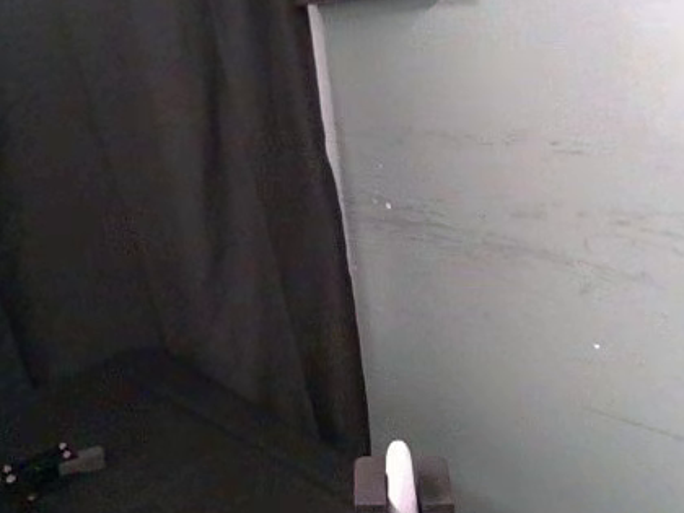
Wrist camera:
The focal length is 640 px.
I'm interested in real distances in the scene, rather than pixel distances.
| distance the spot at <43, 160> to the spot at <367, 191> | 0.451 m |
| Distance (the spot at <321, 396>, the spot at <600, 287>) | 0.520 m |
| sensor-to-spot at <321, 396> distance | 1.088 m |
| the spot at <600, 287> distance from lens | 0.744 m |
